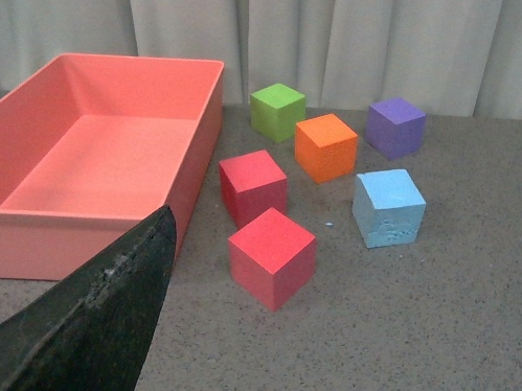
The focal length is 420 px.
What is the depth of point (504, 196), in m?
0.554
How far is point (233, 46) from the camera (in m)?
0.668
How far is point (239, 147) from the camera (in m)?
0.612
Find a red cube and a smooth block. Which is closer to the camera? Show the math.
Red cube: at (253, 184), depth ≈ 45.2 cm
Smooth block: at (272, 252), depth ≈ 37.5 cm
Depths: 37.5 < 45.2
Closer to the camera: smooth block
